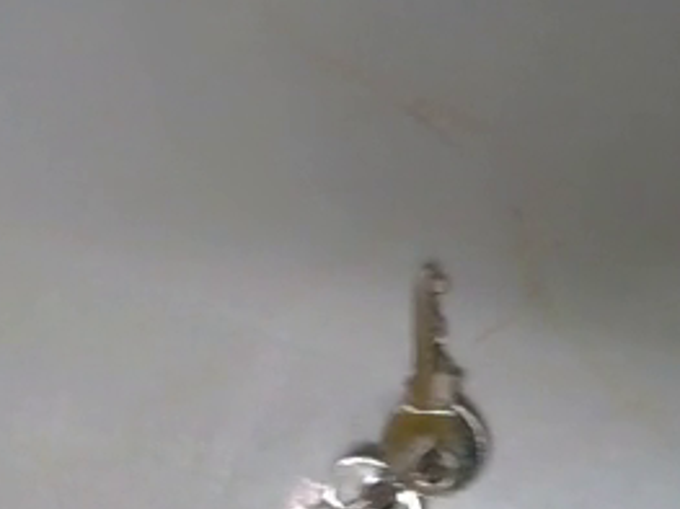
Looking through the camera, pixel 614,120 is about 5 in away.
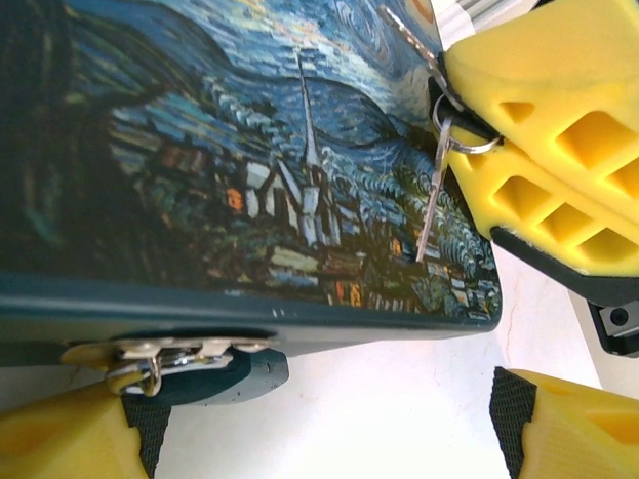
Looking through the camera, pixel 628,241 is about 4 in away.
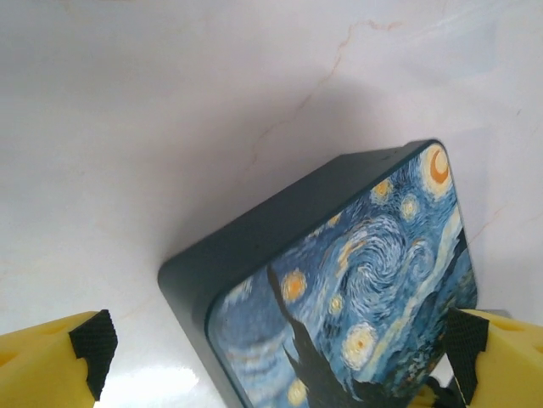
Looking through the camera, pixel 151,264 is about 7 in away.
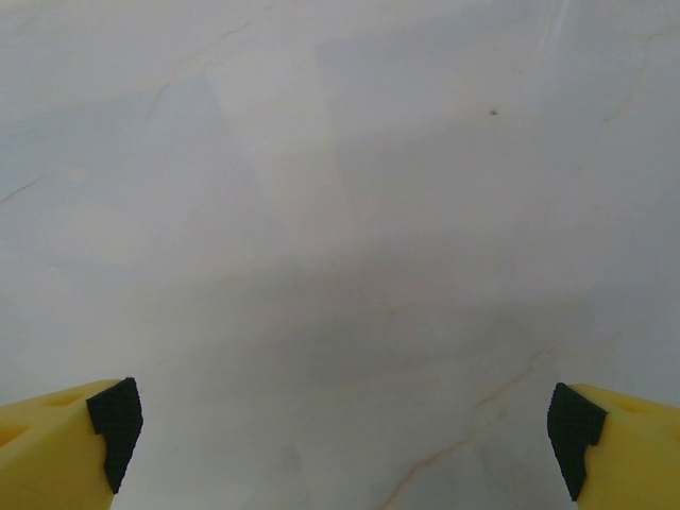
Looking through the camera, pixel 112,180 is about 9 in away.
